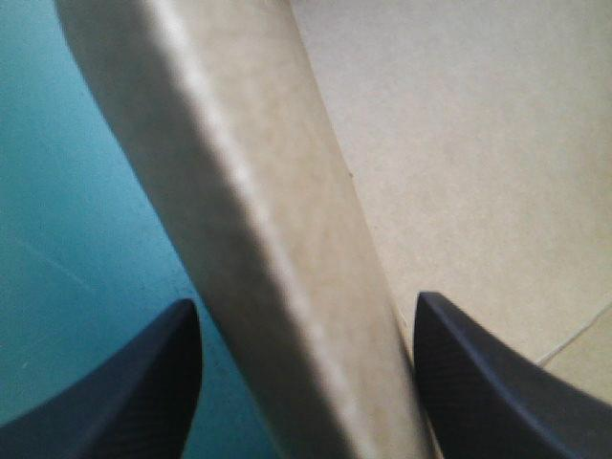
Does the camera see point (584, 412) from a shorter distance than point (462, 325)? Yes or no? Yes.
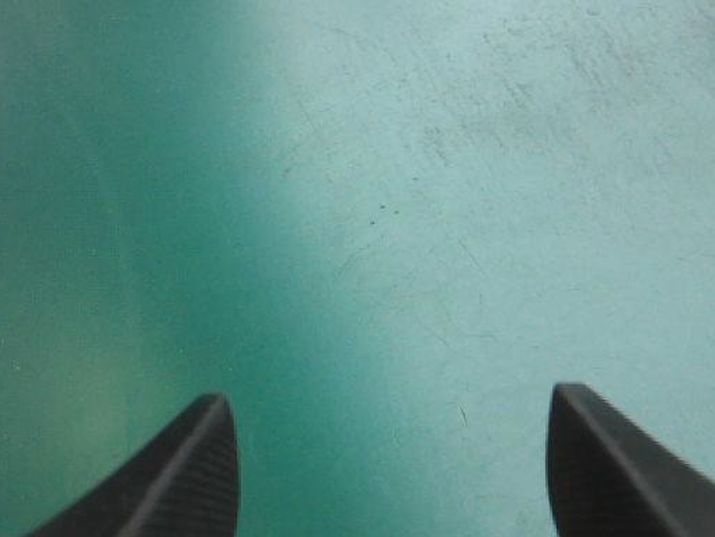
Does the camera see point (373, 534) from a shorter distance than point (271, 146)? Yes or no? Yes.
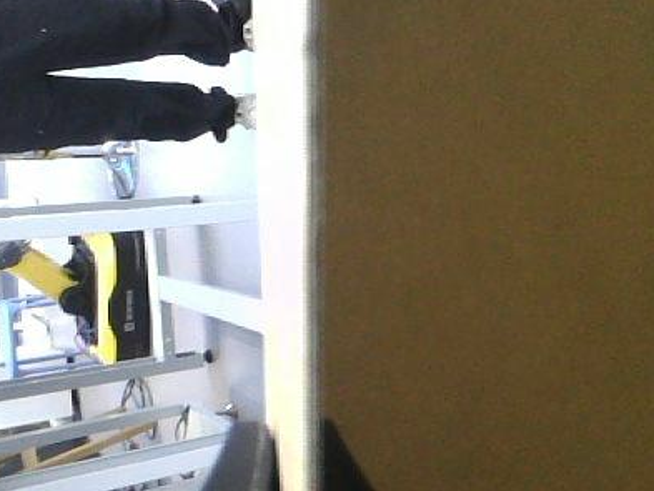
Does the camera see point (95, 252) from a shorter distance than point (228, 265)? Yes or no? No.
